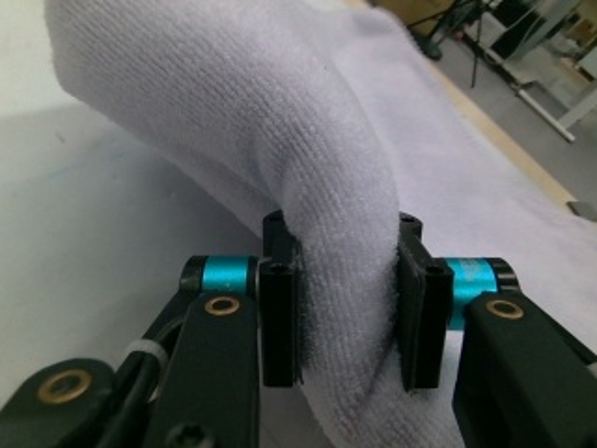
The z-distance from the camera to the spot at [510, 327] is 6.2 centimetres.
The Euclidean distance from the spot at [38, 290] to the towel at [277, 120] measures 7.4 centimetres.
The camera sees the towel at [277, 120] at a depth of 7.8 centimetres.
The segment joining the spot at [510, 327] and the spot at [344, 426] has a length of 3.7 centimetres.
